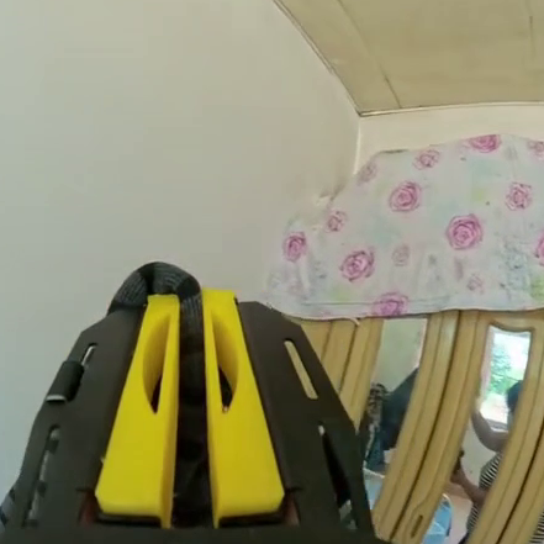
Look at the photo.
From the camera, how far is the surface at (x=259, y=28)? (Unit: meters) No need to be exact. Close to 1.3 m.
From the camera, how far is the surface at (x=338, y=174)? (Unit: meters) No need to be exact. Close to 1.8 m.
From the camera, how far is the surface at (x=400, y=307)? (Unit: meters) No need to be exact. Close to 1.1 m.
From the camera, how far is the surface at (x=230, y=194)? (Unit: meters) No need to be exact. Close to 1.2 m.
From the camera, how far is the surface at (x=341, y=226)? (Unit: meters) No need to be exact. Close to 1.3 m.
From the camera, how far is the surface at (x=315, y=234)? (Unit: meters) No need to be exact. Close to 1.4 m.
